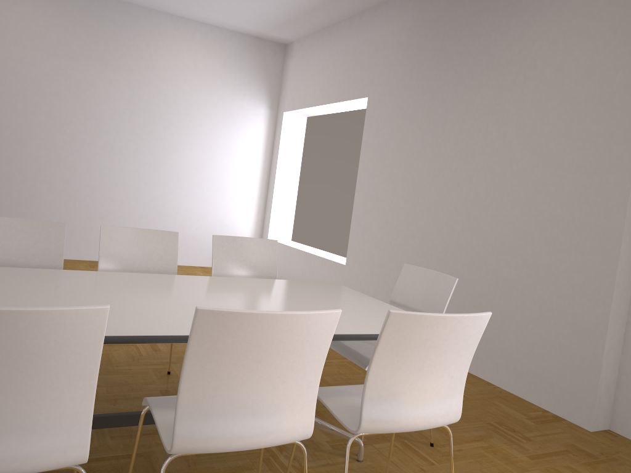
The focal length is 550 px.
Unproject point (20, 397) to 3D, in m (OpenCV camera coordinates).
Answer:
(-0.74, 0.44, 1.38)

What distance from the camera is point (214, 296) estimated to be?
2671mm

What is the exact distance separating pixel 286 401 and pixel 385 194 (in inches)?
164

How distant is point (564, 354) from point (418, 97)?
9.18 feet

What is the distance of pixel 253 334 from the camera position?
1.60m

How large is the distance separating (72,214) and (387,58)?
14.9 feet

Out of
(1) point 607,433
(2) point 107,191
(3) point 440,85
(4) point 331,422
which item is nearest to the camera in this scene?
(4) point 331,422

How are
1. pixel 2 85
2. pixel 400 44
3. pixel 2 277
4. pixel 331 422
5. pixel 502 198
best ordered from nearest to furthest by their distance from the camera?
pixel 2 277 → pixel 331 422 → pixel 502 198 → pixel 400 44 → pixel 2 85

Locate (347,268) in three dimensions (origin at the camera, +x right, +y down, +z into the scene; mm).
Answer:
(370, 494, 6255)

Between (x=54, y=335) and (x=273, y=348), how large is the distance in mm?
607

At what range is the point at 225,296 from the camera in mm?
2703

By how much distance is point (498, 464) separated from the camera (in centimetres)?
286

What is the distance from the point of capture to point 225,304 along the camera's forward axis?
253 centimetres

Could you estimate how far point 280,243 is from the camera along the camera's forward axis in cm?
794

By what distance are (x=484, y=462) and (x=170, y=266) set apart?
2139 mm

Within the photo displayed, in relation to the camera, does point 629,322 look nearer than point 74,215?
Yes

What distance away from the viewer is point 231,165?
819cm

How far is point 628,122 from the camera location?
347cm

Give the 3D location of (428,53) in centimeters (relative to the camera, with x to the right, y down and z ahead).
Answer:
(110, -166, 531)

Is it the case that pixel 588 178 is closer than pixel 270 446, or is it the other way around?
pixel 270 446

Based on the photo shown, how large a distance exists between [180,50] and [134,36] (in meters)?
0.62

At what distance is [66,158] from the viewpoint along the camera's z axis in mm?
7142

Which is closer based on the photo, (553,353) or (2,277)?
(2,277)
